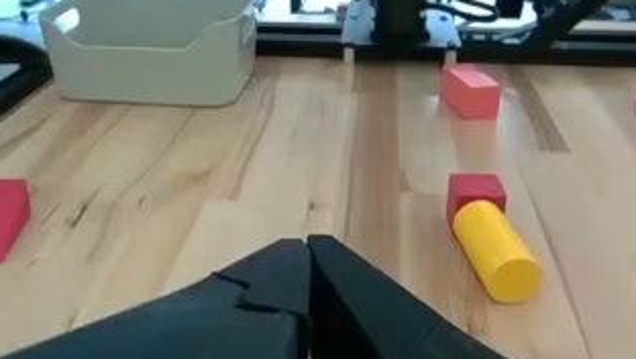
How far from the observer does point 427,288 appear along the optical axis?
1.244 feet

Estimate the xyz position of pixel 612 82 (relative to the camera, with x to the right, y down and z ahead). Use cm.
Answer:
(28.9, -9.7, 68.5)

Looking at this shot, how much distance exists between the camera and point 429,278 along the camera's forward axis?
389 millimetres

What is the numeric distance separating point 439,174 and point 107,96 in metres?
0.32

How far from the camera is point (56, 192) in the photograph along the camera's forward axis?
0.46 meters

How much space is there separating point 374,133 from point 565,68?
27.4 cm

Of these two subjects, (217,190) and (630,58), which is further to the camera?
(630,58)

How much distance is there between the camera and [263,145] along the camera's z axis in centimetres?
54.1

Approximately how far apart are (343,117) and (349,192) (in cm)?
13.8

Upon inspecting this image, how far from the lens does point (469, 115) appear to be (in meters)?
0.60

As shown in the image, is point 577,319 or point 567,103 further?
point 567,103

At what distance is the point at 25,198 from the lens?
419mm

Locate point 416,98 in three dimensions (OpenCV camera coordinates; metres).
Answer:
(0.091, -0.077, 0.636)

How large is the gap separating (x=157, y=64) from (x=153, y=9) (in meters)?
0.14

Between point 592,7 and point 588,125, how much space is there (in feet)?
0.64

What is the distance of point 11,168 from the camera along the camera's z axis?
491 mm

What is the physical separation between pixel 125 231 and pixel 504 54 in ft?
1.59

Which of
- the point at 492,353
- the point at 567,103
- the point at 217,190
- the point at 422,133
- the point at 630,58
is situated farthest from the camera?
the point at 630,58

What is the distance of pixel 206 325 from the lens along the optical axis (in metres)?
0.07

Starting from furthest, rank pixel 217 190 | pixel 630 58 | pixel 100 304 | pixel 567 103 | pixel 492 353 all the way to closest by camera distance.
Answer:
1. pixel 630 58
2. pixel 567 103
3. pixel 217 190
4. pixel 100 304
5. pixel 492 353

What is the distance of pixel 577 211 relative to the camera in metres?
0.46

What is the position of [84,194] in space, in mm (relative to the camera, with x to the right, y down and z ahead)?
(-168, 11, 460)

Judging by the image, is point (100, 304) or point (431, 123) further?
point (431, 123)
